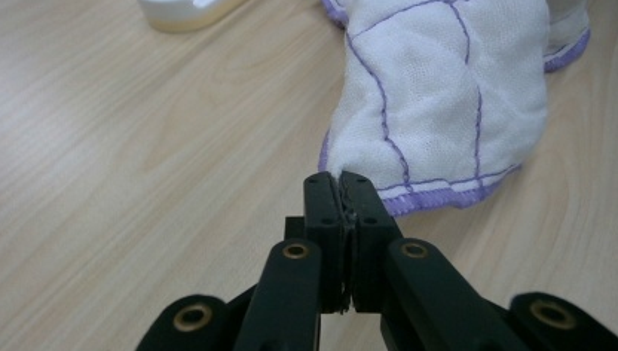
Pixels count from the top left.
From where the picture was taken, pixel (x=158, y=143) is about 0.188 m away.
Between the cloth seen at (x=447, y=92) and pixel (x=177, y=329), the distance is 0.120 m.
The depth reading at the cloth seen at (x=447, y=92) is 0.125 m.
